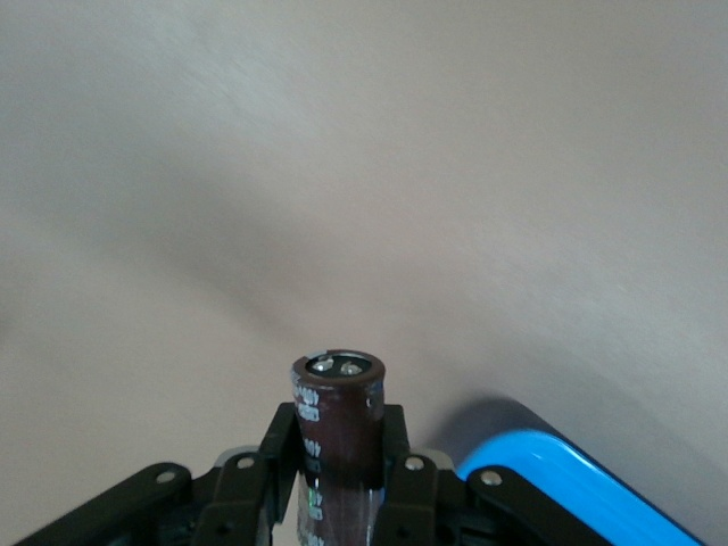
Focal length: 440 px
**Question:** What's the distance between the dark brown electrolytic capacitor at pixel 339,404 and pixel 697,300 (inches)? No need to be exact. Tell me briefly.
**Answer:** That's roughly 10 inches.

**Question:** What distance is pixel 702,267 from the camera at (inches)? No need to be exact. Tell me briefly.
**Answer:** It's about 10 inches away.

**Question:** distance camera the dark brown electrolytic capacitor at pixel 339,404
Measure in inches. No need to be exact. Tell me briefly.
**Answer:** About 5 inches.

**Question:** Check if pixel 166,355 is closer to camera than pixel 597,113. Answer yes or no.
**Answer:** No

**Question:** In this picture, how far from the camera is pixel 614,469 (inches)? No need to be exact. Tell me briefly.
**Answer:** It's about 11 inches away.

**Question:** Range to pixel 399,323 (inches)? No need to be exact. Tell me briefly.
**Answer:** 11 inches or so.

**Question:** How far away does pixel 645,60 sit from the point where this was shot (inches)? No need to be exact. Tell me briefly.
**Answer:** Roughly 9 inches.

